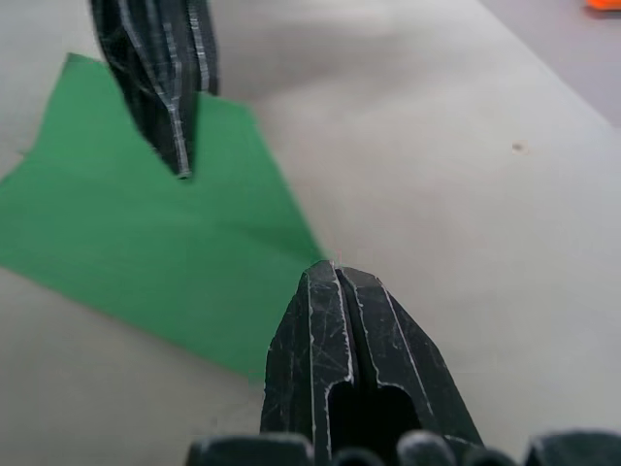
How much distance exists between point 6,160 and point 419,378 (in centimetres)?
14.2

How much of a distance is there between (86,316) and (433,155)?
0.436 feet

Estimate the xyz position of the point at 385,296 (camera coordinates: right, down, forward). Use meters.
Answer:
(0.015, 0.013, 0.075)

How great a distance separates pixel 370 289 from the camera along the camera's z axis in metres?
0.077

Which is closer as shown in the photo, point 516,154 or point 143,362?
point 143,362

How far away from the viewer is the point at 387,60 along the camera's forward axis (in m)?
0.183

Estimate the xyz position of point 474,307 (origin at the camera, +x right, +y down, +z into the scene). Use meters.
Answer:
(0.052, 0.024, 0.119)

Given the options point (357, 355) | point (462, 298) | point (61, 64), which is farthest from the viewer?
point (61, 64)

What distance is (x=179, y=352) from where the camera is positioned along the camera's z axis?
94 mm

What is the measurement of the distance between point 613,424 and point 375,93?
144mm

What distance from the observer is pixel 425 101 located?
17.1cm

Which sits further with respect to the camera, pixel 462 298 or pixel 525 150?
pixel 525 150

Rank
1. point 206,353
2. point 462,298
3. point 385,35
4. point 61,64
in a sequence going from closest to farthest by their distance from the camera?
point 206,353, point 462,298, point 61,64, point 385,35

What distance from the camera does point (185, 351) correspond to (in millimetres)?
94

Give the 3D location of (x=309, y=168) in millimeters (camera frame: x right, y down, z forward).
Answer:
(-1, -22, 137)

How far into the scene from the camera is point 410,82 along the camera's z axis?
0.581ft

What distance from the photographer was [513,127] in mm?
173

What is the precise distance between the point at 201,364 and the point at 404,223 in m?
0.080

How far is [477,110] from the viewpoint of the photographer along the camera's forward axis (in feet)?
0.573

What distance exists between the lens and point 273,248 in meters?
0.108

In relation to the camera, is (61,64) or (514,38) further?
(514,38)

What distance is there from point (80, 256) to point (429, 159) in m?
0.127

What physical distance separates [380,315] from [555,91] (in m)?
0.191
